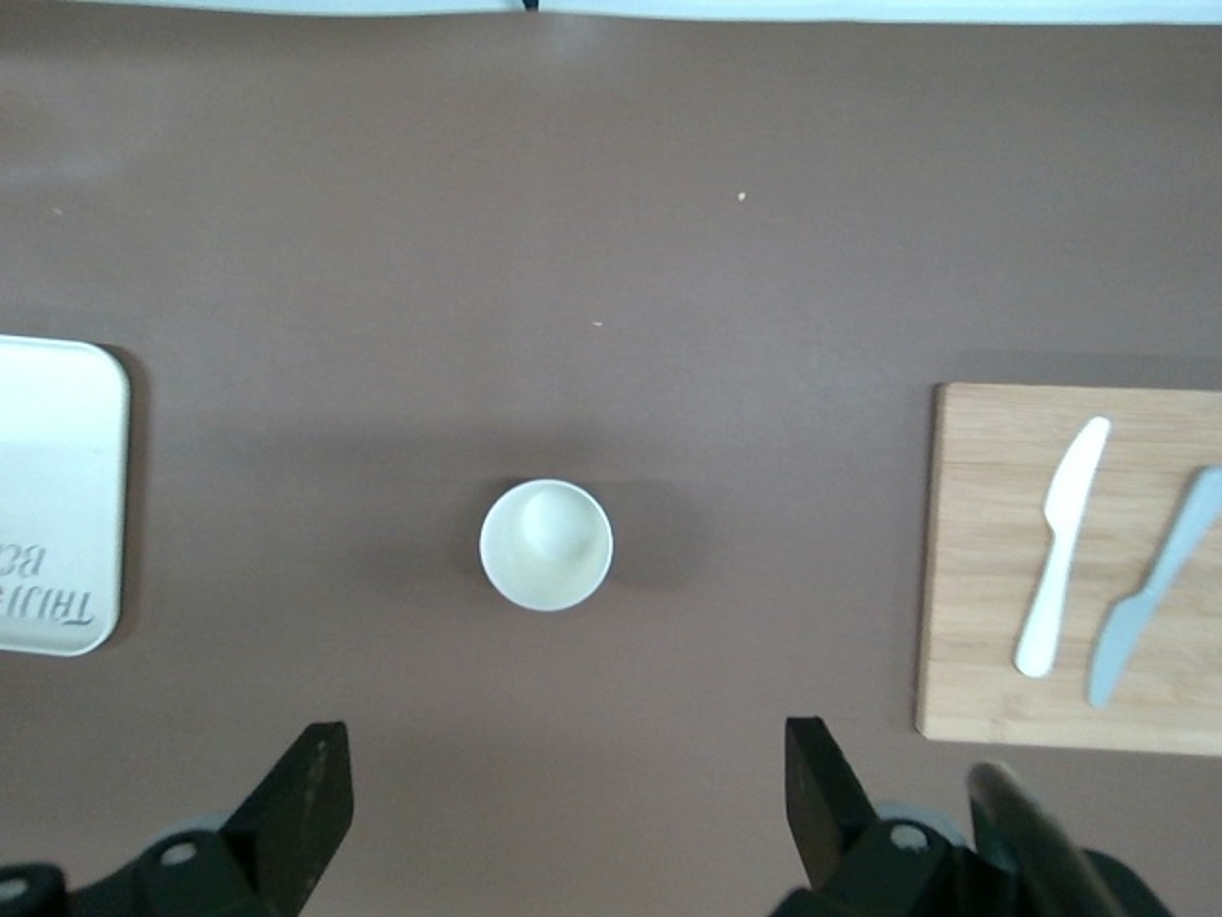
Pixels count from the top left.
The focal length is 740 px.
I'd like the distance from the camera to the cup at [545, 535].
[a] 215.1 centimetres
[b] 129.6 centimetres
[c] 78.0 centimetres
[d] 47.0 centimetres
d
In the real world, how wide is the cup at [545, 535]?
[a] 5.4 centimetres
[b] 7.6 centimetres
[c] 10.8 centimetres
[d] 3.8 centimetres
b
